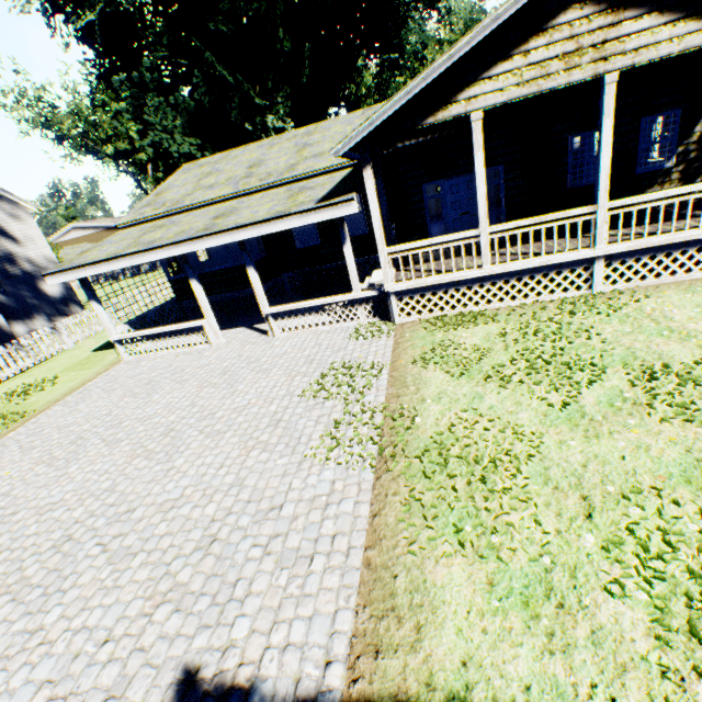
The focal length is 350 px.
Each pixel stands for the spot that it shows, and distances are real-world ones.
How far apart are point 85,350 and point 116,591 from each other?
1466 cm

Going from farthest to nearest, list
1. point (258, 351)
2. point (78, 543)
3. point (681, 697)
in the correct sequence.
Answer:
point (258, 351), point (78, 543), point (681, 697)

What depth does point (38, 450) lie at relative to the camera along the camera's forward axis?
8000 millimetres

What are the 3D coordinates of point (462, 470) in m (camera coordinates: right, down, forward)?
(1.49, 1.59, 4.70)

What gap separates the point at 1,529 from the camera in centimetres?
579

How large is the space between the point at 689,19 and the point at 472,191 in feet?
18.5

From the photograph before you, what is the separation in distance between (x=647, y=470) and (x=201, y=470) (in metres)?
6.33

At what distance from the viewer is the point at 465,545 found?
3.77 meters

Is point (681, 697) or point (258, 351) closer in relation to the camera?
point (681, 697)

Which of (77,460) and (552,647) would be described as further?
(77,460)

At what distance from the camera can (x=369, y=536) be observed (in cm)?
412

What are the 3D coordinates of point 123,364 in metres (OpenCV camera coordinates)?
(-8.00, 0.48, 12.34)

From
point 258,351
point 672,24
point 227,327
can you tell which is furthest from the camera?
point 227,327

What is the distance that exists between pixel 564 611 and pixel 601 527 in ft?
3.38

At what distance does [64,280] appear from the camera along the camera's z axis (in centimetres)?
1103

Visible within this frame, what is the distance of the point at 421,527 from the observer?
4.09 meters

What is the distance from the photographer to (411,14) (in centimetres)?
3753

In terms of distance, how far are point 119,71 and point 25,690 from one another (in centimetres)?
4942

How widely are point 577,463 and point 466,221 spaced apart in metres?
9.60

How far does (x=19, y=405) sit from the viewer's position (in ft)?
36.2

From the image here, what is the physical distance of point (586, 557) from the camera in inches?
134

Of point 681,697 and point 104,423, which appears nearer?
point 681,697

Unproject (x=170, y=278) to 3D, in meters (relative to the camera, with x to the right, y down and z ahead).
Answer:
(-7.62, -3.08, 14.83)
